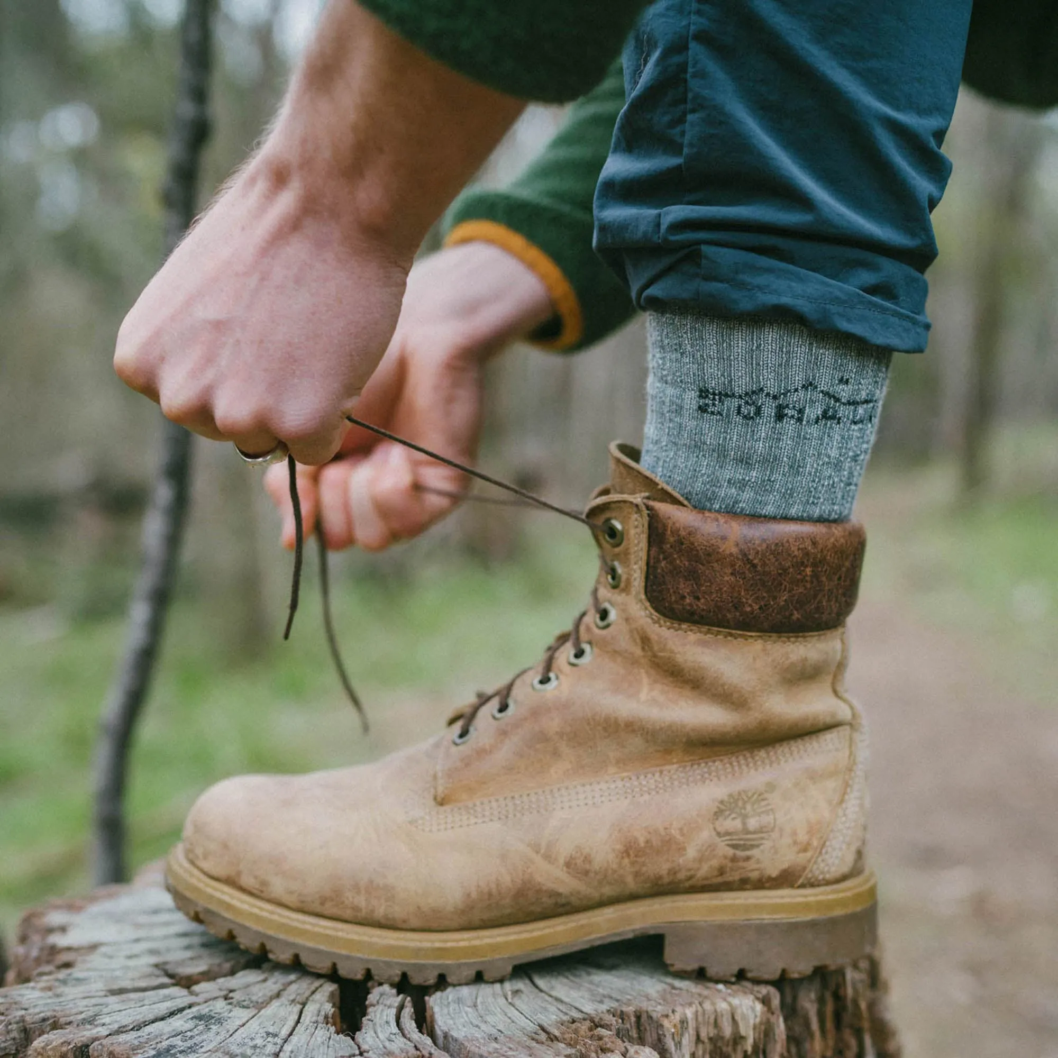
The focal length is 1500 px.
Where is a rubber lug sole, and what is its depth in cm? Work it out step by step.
Pixel: (494, 951)
Edge pixels: (176, 903), (875, 935)
Apparent size = √((875 - 176)² + (935 - 903)²) = 700 px
Actual size ≈ 30.5 cm
Depth = focal length · actual size / apparent size = 1500 · 30.5 / 700 = 65.4 cm
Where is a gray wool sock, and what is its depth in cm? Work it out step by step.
Pixel: (760, 413)
Edge pixels: (646, 386), (873, 441)
Apparent size = √((873 - 646)² + (441 - 386)²) = 234 px
Actual size ≈ 9.7 cm
Depth = focal length · actual size / apparent size = 1500 · 9.7 / 234 = 62.2 cm
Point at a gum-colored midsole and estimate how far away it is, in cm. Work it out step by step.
Pixel: (515, 935)
Edge pixels: (171, 887), (875, 898)
Apparent size = √((875 - 171)² + (898 - 887)²) = 704 px
Actual size ≈ 30.8 cm
Depth = focal length · actual size / apparent size = 1500 · 30.8 / 704 = 65.6 cm
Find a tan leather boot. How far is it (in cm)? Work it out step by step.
Pixel: (591, 784)
Edge pixels: (216, 932), (840, 678)
Apparent size = √((840 - 216)² + (932 - 678)²) = 674 px
Actual size ≈ 29.5 cm
Depth = focal length · actual size / apparent size = 1500 · 29.5 / 674 = 65.7 cm
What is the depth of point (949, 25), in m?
0.58
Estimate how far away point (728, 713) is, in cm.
65.1
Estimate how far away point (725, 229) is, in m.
0.57
